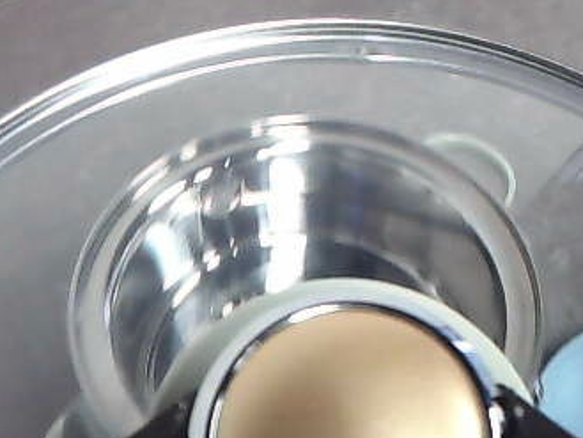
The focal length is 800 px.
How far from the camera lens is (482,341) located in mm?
117

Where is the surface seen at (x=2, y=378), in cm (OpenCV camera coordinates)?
(-18.0, 10.0, 51.7)

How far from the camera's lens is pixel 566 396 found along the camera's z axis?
513 millimetres

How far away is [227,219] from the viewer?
0.199 meters

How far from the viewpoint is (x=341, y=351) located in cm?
10.7

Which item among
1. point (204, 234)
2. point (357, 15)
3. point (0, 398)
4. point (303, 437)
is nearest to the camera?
point (303, 437)

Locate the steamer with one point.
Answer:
[302, 252]

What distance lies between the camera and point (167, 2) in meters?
0.785

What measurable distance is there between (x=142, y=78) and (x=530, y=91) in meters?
0.097

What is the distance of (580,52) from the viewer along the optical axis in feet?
2.428

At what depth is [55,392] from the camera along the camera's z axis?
510 millimetres

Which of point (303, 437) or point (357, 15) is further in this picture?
point (357, 15)

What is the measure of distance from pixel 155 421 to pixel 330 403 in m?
0.028

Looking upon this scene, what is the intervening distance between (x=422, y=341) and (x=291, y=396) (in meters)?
0.019

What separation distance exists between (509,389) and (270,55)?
0.113 m

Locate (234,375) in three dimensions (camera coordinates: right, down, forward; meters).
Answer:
(-0.008, 0.021, 0.108)

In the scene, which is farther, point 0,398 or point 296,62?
point 0,398

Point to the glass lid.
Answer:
(0, 270)

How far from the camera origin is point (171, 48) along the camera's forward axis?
201 mm
